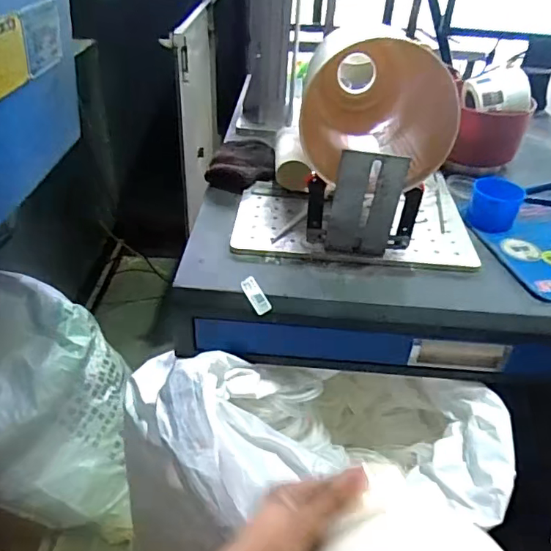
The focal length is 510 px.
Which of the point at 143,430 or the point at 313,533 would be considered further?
the point at 143,430

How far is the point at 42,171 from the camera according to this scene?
677 mm

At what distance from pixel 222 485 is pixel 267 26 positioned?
675 mm

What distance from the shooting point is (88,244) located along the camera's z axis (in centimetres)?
138.1

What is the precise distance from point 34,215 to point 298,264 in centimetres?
82.8

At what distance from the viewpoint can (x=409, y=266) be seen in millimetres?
589

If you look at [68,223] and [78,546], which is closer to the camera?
[78,546]

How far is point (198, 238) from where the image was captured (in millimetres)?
614

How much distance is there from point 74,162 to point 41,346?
0.59 metres

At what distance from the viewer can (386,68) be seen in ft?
2.45

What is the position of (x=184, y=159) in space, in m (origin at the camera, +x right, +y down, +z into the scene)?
(-0.216, -0.274, 1.196)

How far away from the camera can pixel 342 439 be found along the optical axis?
679 millimetres

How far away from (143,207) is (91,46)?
505 mm

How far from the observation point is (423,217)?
0.66m

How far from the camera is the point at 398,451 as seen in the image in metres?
0.62

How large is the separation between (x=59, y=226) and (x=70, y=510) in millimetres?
664

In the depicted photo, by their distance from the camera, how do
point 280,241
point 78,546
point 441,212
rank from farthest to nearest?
point 78,546 > point 441,212 > point 280,241

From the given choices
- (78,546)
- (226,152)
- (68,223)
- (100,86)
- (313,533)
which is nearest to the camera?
(313,533)

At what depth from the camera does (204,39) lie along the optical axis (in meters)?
1.37

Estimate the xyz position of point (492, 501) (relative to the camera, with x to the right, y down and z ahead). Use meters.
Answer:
(0.214, 0.223, 0.500)

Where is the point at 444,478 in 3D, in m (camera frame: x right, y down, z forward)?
(0.176, 0.212, 0.528)

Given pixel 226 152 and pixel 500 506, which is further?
pixel 226 152

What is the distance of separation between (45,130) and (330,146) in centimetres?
38.2
